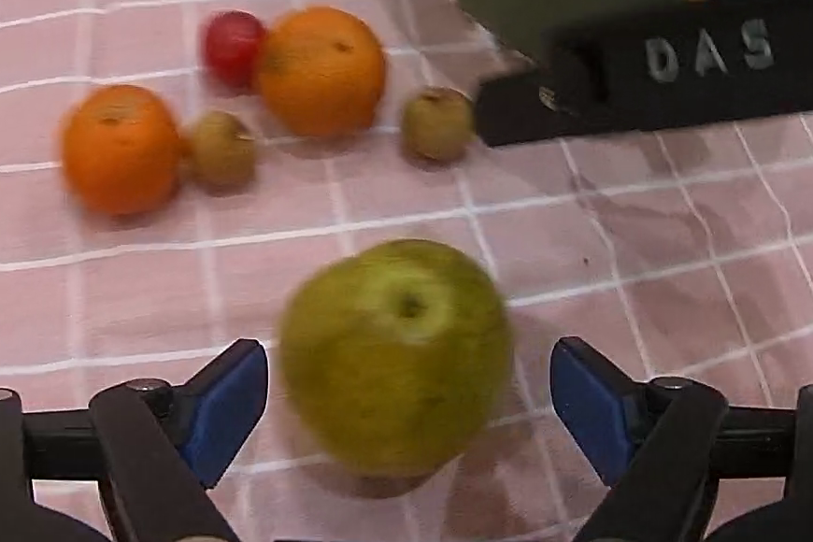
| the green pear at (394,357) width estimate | 5.7 cm |
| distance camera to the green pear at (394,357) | 15.1 cm |
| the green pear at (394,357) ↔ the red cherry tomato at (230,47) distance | 14.6 cm |
